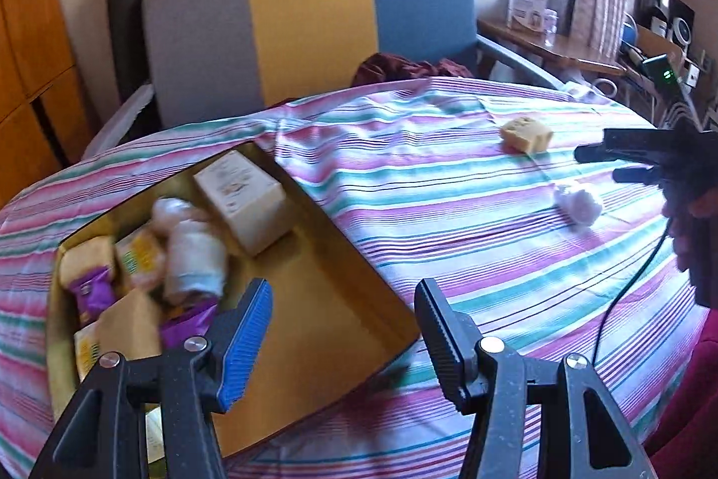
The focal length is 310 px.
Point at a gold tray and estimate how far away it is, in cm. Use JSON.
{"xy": [310, 293], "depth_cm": 24.2}
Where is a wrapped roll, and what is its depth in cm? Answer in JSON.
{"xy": [195, 260], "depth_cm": 21.8}
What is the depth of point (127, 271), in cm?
24.1
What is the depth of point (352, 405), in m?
0.17
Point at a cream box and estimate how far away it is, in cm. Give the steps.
Location: (245, 200)
Opposite edges: (221, 220), (273, 177)
Size in the image = √((273 - 221)² + (220 - 177)²) = 67 px
Physical size ≈ 5.6 cm
Depth = focal length × physical size / size in the image = 310 × 5.6 / 67 = 25.9 cm
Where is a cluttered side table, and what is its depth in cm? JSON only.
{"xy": [565, 47], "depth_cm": 85.8}
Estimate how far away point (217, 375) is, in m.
0.07
